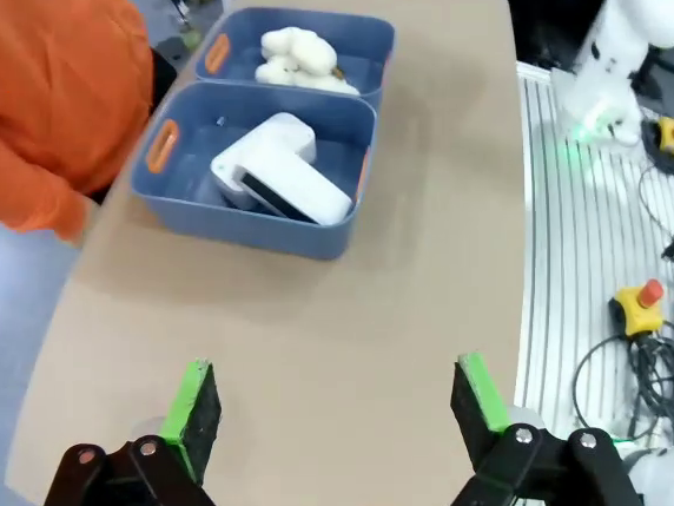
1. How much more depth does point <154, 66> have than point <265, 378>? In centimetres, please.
Roughly 24.9 centimetres
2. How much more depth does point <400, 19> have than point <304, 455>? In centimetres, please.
Roughly 34.0 centimetres
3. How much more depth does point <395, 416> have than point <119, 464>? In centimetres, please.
Roughly 35.6 centimetres
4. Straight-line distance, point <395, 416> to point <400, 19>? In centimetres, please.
Roughly 72.7 centimetres
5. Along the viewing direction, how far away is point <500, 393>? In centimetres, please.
Roughly 45.6 centimetres
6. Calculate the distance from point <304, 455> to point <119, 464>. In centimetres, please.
Roughly 37.5 centimetres
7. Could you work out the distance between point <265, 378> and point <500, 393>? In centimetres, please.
Roughly 27.2 centimetres
